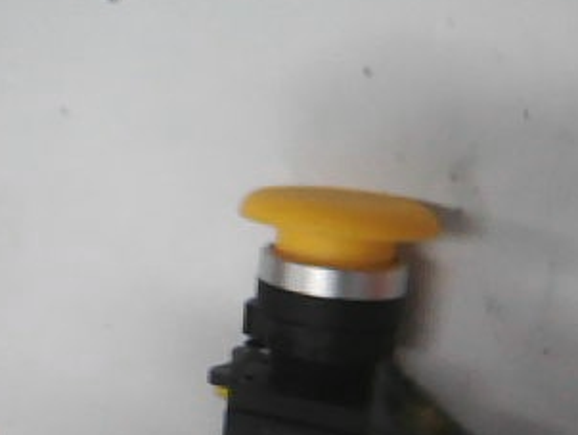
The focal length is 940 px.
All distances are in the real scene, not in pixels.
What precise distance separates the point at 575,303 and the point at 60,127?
0.391ft

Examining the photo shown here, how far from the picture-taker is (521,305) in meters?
0.204

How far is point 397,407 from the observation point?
4.33 inches

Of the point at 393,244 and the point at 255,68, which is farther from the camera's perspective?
the point at 255,68

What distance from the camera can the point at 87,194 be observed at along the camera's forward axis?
0.219 metres

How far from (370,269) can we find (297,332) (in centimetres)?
1.9

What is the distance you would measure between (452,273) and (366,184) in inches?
1.01

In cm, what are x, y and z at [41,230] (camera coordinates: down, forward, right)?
(0.3, 22.2, -6.0)

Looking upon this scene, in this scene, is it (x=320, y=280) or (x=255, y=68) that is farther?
(x=255, y=68)

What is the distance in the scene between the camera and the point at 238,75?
8.31 inches

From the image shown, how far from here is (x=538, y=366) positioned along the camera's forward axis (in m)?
0.204

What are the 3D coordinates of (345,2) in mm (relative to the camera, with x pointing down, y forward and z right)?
(-46, 206, 12)

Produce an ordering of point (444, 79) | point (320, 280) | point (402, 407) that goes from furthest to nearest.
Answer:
point (444, 79)
point (320, 280)
point (402, 407)

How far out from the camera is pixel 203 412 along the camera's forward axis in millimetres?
218

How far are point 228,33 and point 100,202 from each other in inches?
1.94

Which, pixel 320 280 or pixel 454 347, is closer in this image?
pixel 320 280

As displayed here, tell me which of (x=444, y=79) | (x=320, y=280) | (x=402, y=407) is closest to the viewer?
(x=402, y=407)

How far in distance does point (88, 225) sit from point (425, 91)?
82 millimetres

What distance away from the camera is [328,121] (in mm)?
208

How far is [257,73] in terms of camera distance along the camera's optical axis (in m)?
0.210

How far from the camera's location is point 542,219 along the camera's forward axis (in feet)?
0.662

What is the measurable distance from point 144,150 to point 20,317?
52mm

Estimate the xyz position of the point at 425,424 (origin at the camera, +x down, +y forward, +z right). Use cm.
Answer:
(2.2, 10.5, 1.4)
